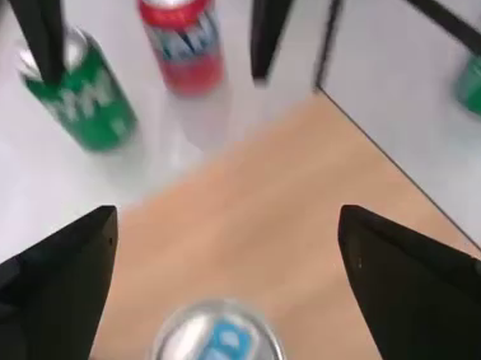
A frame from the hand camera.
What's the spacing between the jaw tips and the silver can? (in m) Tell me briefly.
I'd put it at 0.077 m.
